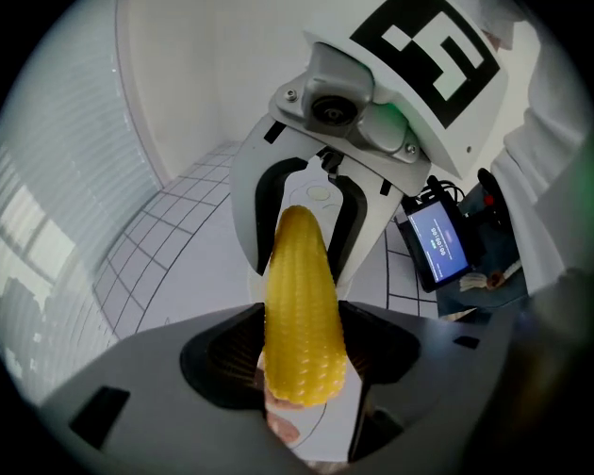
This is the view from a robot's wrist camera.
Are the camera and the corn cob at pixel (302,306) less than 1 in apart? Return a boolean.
False
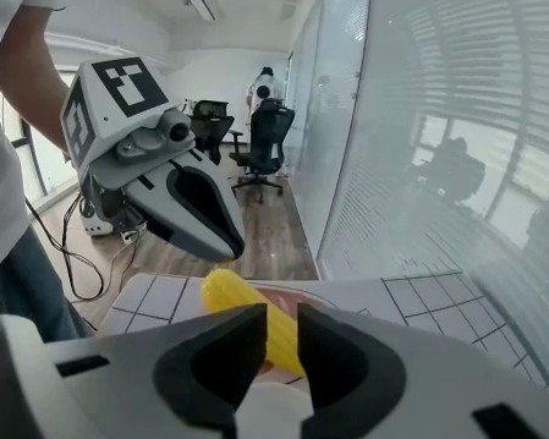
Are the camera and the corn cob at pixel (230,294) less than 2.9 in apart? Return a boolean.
False
